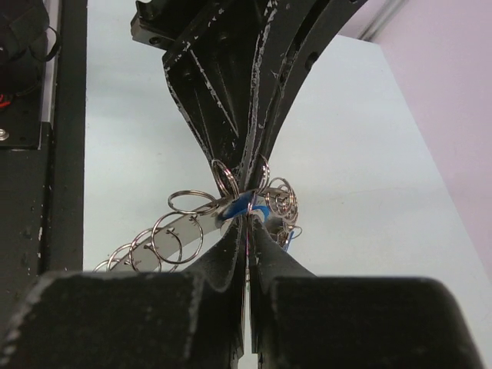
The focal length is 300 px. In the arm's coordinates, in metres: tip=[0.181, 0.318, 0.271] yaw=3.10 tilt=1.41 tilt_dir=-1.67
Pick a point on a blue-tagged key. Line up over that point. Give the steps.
Blue-tagged key: at (244, 205)
Going straight down, the gripper lands at: (170, 298)
Error right in the picture ≈ 0.002 m
Error up in the picture ≈ 0.013 m
Picture right, in the arm's axes = (cos(yaw), sin(yaw)) = (cos(3.10), sin(3.10)) = (-0.999, 0.042)
Picture up, in the arm's axes = (-sin(yaw), cos(yaw)) = (-0.042, -0.999)
Move = error right · picture right + error up · picture up = 0.002 · (-0.999, 0.042) + 0.013 · (-0.042, -0.999) = (-0.003, -0.013) m
Goal = tip + move = (0.181, 0.318) + (-0.003, -0.013) = (0.178, 0.305) m
Distance to move = √((-0.003)² + (-0.013)²) = 0.013 m
Lined up before moving (within 0.02 m)? 0.013 < 0.02, so yes
